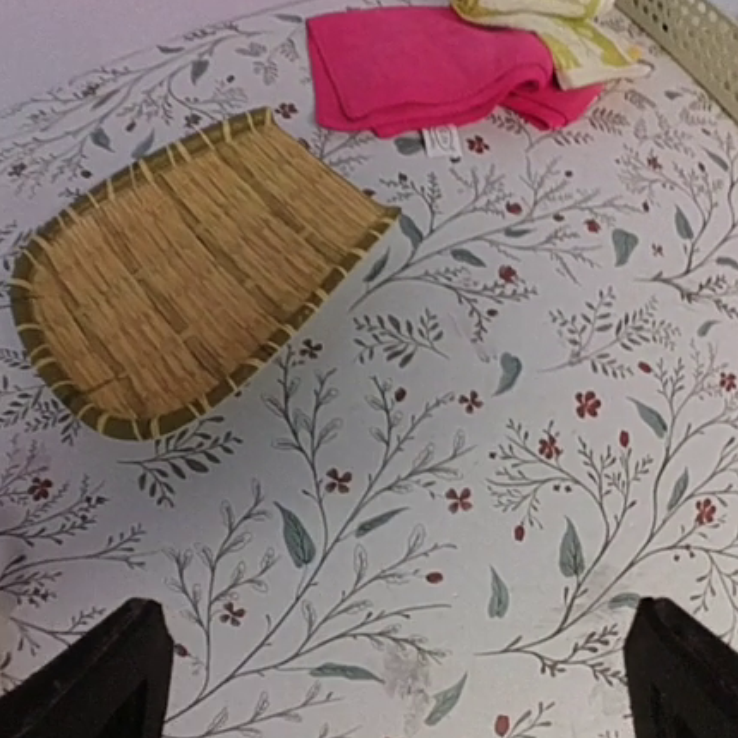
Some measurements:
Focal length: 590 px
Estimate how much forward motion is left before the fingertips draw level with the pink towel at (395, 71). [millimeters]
About 386 millimeters
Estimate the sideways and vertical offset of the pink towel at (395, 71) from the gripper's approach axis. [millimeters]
2 millimeters to the left and 95 millimeters up
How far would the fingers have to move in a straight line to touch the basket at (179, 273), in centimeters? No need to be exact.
About 28 centimeters
